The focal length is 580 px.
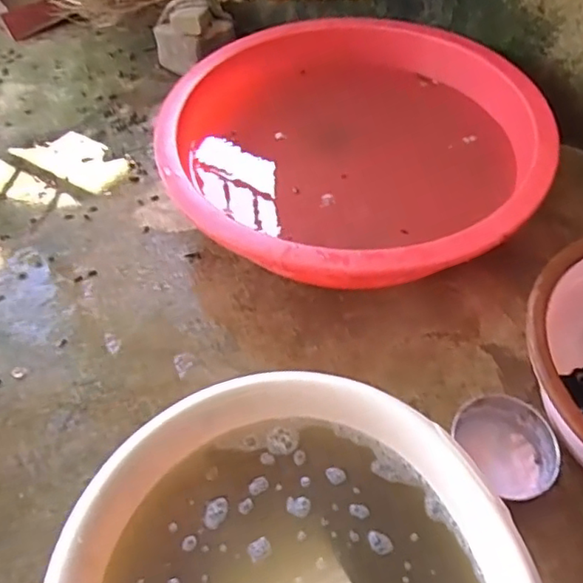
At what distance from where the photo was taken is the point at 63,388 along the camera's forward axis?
2.894 ft

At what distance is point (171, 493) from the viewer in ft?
2.178

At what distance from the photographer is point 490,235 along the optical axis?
0.829 meters

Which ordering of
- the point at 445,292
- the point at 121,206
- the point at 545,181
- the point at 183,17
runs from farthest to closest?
1. the point at 183,17
2. the point at 121,206
3. the point at 445,292
4. the point at 545,181

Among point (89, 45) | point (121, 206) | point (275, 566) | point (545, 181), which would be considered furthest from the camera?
point (89, 45)

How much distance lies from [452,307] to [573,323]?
7.36 inches

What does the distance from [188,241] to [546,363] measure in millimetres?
645

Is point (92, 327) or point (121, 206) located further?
point (121, 206)

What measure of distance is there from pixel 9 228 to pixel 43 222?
0.062 metres

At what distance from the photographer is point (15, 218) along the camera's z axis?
1.117m

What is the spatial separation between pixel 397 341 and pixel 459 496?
32.1 centimetres

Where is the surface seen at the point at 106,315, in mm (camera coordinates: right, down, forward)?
(-302, 38, 959)

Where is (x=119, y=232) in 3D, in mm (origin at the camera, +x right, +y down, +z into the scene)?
(-320, -111, 1085)

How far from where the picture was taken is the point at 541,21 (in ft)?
3.404

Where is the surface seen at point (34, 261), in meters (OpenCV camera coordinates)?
(-0.456, -0.053, 1.044)

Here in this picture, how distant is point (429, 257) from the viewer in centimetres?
82.1

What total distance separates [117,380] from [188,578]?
1.126 ft

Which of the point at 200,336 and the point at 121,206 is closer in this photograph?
the point at 200,336

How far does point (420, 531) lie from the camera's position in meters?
0.630

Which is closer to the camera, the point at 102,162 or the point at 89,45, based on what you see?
the point at 102,162

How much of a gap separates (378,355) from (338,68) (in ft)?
2.129

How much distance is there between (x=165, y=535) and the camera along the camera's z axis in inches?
25.16

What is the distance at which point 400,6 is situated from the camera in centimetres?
117.6
